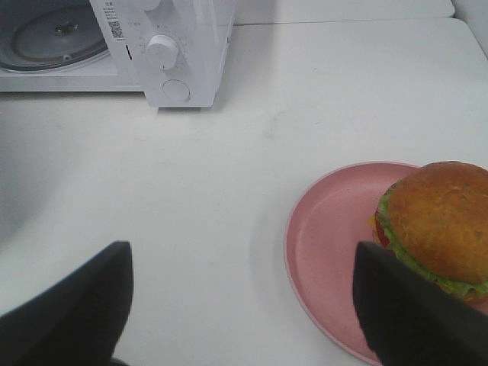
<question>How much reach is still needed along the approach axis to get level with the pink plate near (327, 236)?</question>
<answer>About 23.3 cm along the axis.</answer>
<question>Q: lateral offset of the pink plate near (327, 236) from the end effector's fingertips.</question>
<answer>Estimate: 8.9 cm right.</answer>
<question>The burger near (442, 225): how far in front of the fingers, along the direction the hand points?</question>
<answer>Still 13.3 cm.</answer>
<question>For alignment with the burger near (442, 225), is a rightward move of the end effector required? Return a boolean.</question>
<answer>true</answer>
